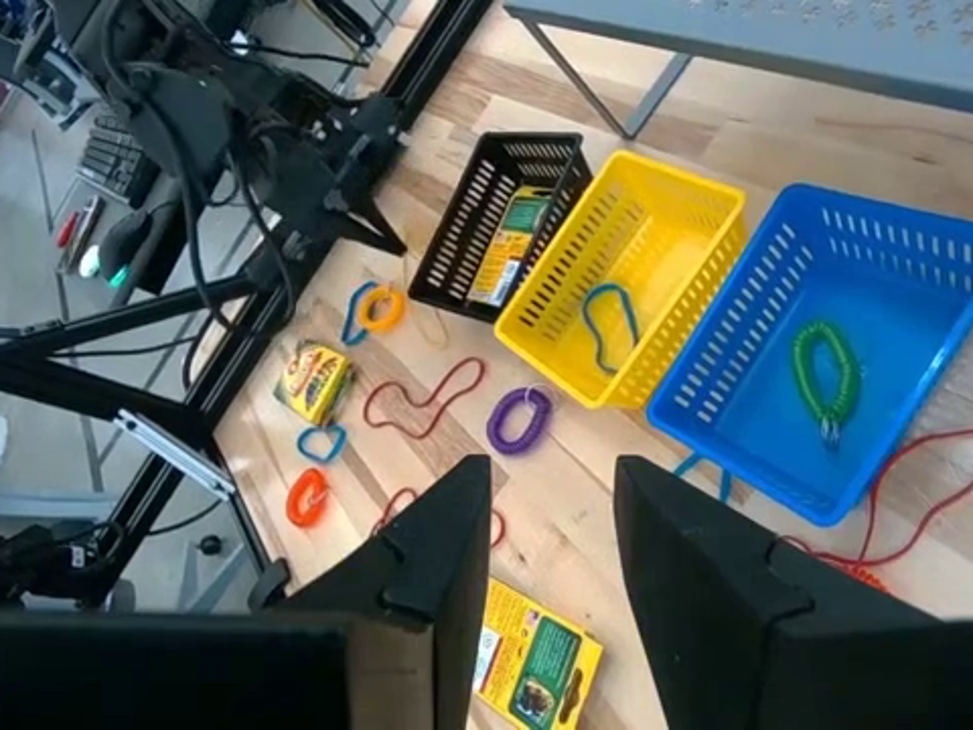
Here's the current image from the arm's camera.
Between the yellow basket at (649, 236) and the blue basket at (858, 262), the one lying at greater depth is the yellow basket.
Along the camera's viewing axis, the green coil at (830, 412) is 348mm out.
